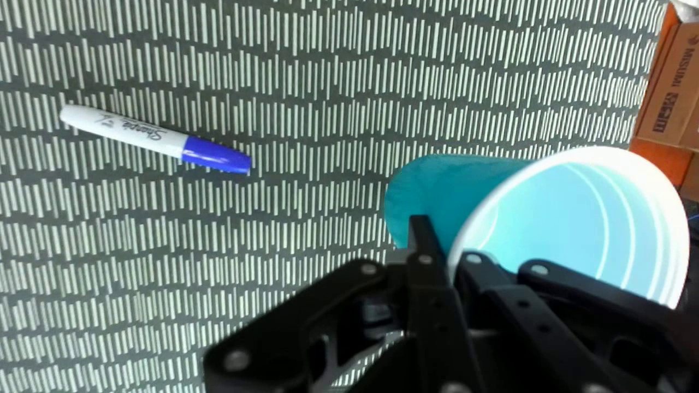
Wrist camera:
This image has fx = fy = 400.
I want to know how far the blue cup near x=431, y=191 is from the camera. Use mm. 176
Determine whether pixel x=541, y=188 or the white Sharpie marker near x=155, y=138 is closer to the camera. pixel x=541, y=188
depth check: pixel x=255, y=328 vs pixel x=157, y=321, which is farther pixel x=157, y=321
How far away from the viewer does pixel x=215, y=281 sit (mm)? 362
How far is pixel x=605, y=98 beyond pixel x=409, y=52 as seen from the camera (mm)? 52
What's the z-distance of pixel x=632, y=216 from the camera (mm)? 164
